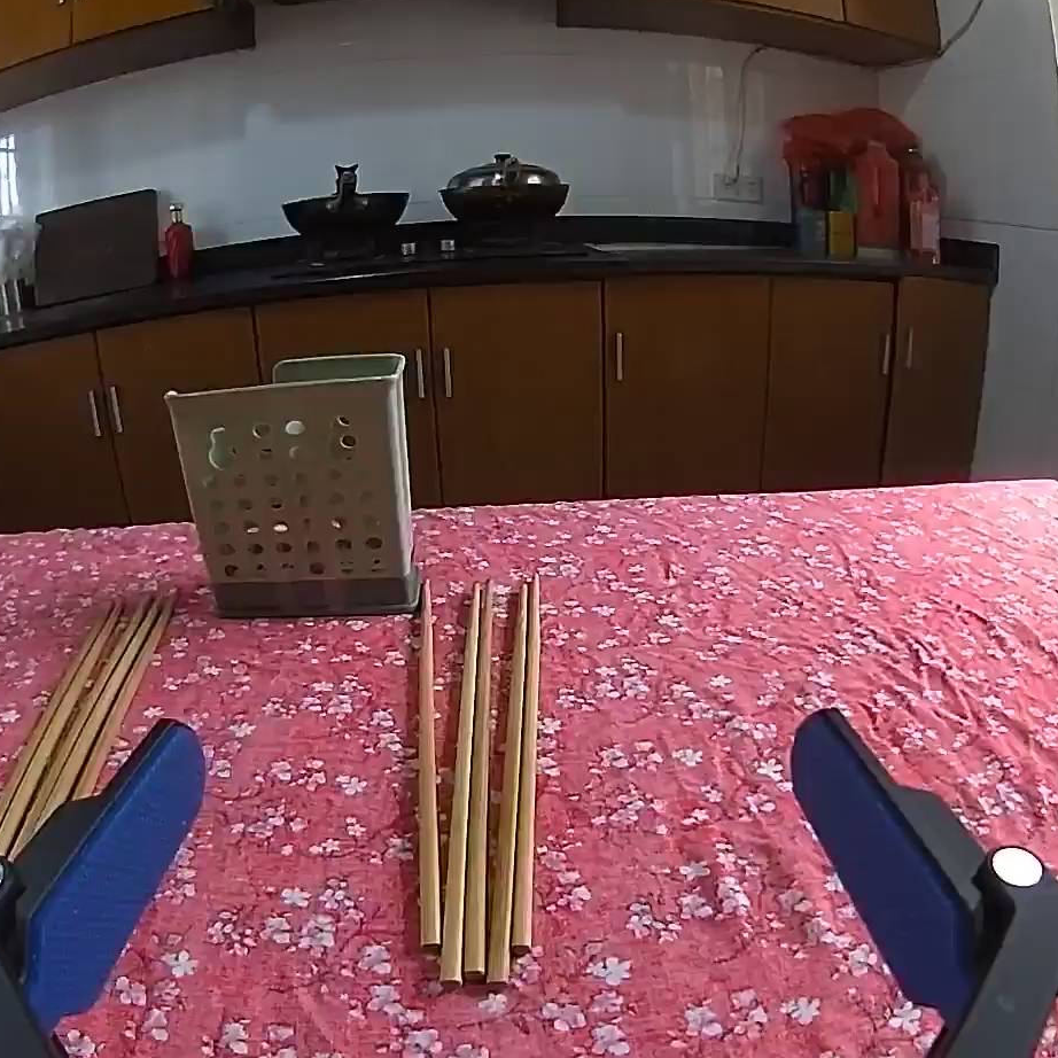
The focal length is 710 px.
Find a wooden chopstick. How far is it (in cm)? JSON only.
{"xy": [472, 640], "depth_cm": 37.2}
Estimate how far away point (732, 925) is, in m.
0.205
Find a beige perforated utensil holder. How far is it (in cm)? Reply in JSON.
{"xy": [293, 469], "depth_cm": 37.3}
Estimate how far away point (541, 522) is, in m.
0.523
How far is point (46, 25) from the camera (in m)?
1.181
